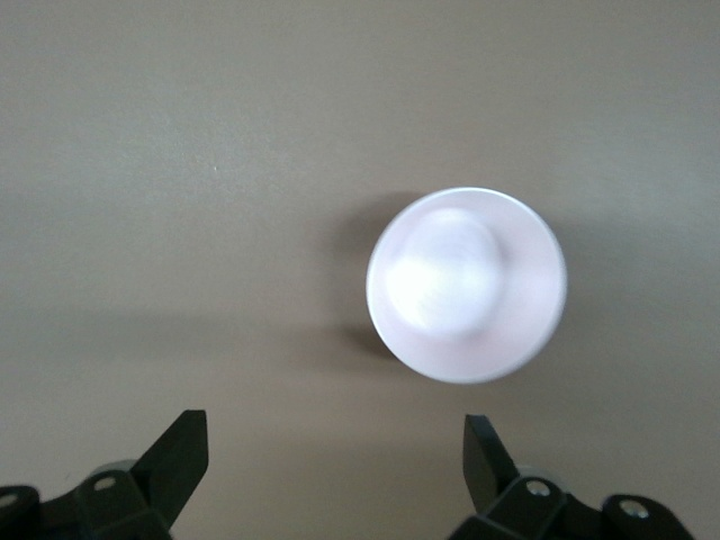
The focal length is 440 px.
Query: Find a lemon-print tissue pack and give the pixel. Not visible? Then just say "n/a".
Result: n/a
